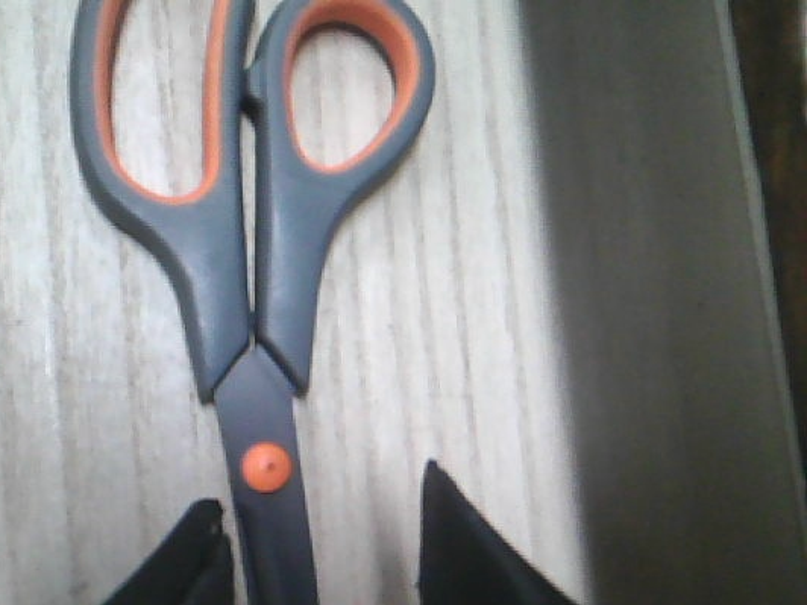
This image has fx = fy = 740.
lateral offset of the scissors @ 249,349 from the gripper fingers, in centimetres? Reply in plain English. To line the gripper up with the scissors @ 249,349, it needs to move 1.7 centimetres left.
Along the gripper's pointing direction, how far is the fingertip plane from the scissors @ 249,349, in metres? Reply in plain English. To be level with the scissors @ 249,349, the gripper must still advance 0.046 metres.
